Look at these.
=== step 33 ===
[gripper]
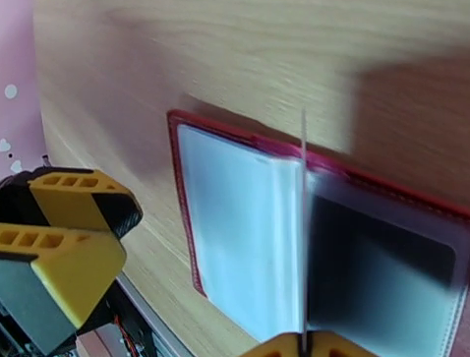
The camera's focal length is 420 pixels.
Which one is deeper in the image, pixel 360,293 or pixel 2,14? Pixel 2,14.
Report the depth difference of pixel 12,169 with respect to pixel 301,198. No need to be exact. Approximately 499 mm.
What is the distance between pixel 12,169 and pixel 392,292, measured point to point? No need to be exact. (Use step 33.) Approximately 678 mm.
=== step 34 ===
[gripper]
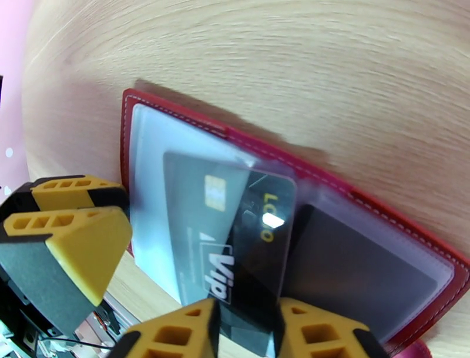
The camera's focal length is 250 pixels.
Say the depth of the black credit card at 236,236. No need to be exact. Approximately 81 mm.
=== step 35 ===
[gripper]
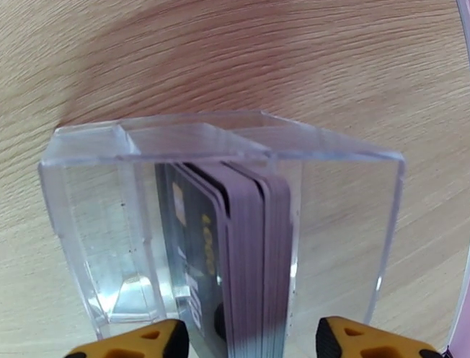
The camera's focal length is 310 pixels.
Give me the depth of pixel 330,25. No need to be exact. Approximately 114 mm.
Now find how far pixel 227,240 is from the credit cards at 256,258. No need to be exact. Approximately 8 mm.
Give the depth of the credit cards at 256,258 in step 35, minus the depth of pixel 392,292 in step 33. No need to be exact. -46 mm.
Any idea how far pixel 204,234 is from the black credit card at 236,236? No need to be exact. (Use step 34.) Approximately 14 mm.
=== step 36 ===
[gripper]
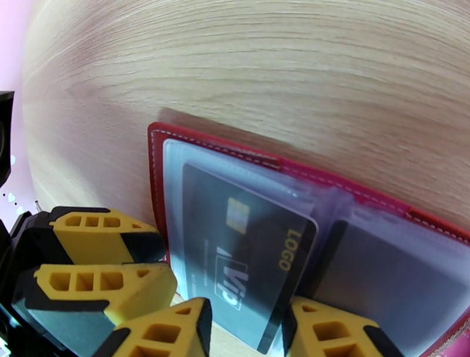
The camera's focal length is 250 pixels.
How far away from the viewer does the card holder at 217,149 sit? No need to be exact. Approximately 85 mm.
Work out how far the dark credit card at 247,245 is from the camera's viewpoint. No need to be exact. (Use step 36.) Approximately 83 mm.
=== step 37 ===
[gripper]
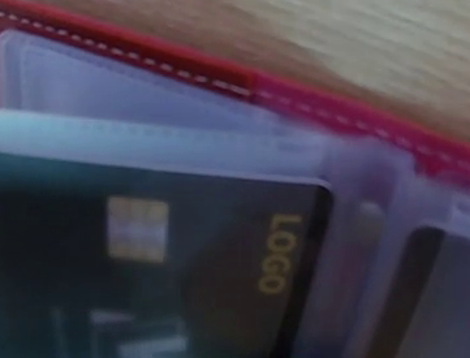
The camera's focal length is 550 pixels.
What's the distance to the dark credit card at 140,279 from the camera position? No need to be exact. Approximately 79 mm.
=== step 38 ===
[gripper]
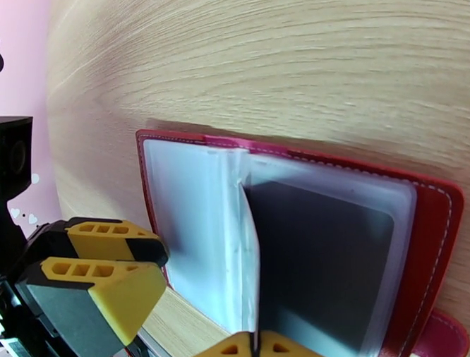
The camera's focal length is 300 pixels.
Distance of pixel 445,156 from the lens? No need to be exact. Approximately 63 mm.
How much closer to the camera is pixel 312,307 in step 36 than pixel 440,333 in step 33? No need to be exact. 25 mm.
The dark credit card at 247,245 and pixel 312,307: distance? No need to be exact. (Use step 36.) Approximately 33 mm.
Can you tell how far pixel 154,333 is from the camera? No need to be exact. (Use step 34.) Approximately 61 mm.
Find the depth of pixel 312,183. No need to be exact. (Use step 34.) Approximately 70 mm.
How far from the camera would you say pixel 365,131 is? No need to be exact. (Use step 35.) Approximately 132 mm.
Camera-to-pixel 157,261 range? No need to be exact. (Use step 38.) Approximately 165 mm.
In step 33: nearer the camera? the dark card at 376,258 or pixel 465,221 Pixel 465,221.
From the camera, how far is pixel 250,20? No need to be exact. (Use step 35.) Approximately 110 mm.
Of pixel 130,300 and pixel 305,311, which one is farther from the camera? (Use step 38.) Pixel 130,300.
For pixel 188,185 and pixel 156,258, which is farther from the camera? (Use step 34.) Pixel 156,258.
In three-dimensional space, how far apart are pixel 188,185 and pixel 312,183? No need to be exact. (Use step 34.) Approximately 44 mm.
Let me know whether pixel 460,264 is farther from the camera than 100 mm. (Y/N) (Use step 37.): N.
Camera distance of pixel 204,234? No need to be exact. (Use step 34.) Approximately 89 mm.
